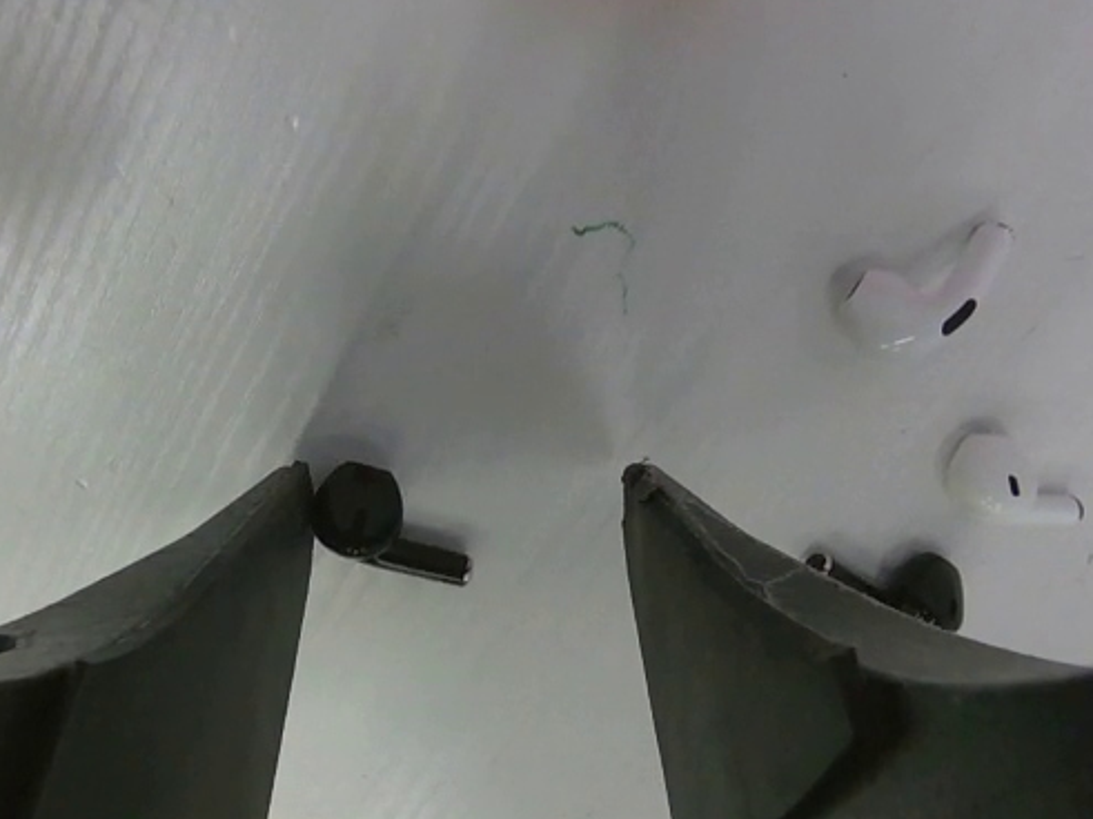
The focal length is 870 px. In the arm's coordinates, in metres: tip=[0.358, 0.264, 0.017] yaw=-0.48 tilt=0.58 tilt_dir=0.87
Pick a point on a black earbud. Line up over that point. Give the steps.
Black earbud: pixel (379, 521)
Where the gripper would land: (463, 468)
Error right in the image ≈ -0.015 m
Error up in the image ≈ -0.007 m
Image right, in the arm's axes = (cos(yaw), sin(yaw)) = (cos(-0.48), sin(-0.48)) = (0.887, -0.462)
Image up, in the arm's axes = (-sin(yaw), cos(yaw)) = (0.462, 0.887)
Move = error right · image right + error up · image up = -0.015 · (0.887, -0.462) + (-0.007) · (0.462, 0.887) = (-0.017, 0.001) m
Goal = tip + move = (0.358, 0.264) + (-0.017, 0.001) = (0.341, 0.265) m
Length of the move = √((-0.017)² + 0.001²) = 0.017 m
Lined up to begin with (within 0.02 m)? 0.017 < 0.02, so yes
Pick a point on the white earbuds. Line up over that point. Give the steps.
White earbuds: pixel (922, 299)
Where the gripper would land: (463, 468)
Error right in the image ≈ 0.076 m
Error up in the image ≈ 0.031 m
Image right, in the arm's axes = (cos(yaw), sin(yaw)) = (cos(-0.48), sin(-0.48)) = (0.887, -0.462)
Image up, in the arm's axes = (-sin(yaw), cos(yaw)) = (0.462, 0.887)
Move = error right · image right + error up · image up = 0.076 · (0.887, -0.462) + 0.031 · (0.462, 0.887) = (0.082, -0.008) m
Goal = tip + move = (0.358, 0.264) + (0.082, -0.008) = (0.440, 0.256) m
Length of the move = √(0.082² + (-0.008)²) = 0.082 m
Lined up to begin with (within 0.02 m)? 0.082 ≥ 0.02, so no
